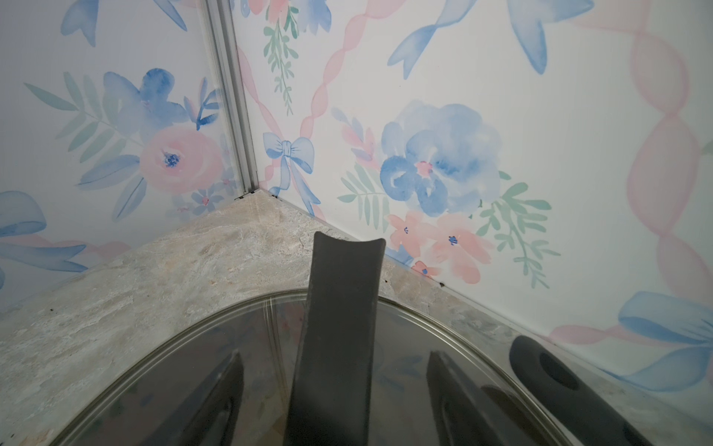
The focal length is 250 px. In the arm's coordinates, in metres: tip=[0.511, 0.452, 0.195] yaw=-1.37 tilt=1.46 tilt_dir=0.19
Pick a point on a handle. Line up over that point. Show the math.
Handle: pixel (339, 308)
Spot straight below the gripper: (341, 378)
Error right in the image ~ -0.002 m
Error up in the image ~ 0.026 m
Image right, in the arm's axes = (cos(yaw), sin(yaw)) = (cos(-1.37), sin(-1.37)) = (0.199, -0.980)
Image up, in the arm's axes = (-sin(yaw), cos(yaw)) = (0.980, 0.199)
Move = error right * image right + error up * image up = -0.002 * (0.199, -0.980) + 0.026 * (0.980, 0.199) = (0.025, 0.007) m
Target = tip + move = (0.511, 0.452) + (0.025, 0.007) = (0.536, 0.459) m
Length of the move = sqrt(0.025**2 + 0.007**2) = 0.026 m
Already lined up (within 0.02 m)? 0.026 >= 0.02, so no
